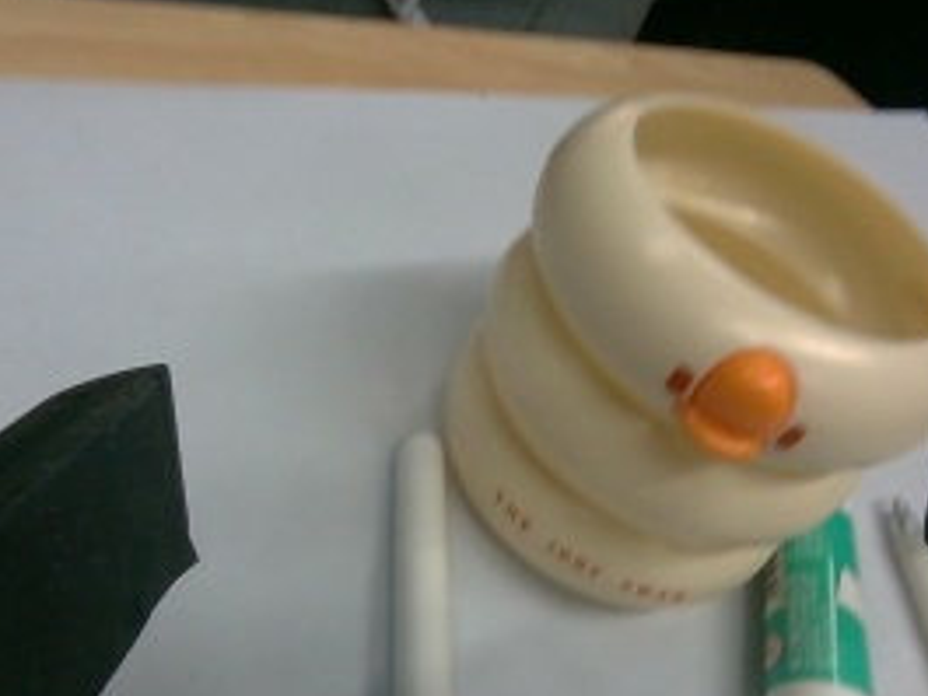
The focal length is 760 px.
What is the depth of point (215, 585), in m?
0.168
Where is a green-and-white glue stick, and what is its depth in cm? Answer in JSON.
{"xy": [814, 645], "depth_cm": 18.6}
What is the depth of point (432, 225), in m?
0.278
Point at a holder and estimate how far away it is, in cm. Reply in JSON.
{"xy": [618, 421], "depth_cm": 15.3}
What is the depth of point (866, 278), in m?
0.191
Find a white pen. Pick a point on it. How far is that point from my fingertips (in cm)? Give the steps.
Where the fingertips would meet: at (548, 419), depth ≈ 11.4 cm
White pen: at (418, 610), depth ≈ 17.3 cm
Forward = object depth - fingertip depth = 17.3 - 11.4 = 5.9 cm
Right of the fingertips ≈ -2.4 cm
Down from the fingertips ≈ 4.8 cm
Straight-line distance = √(forward² + right² + down²) = √(5.9² + (-2.4)² + 4.8²) = 8.0 cm
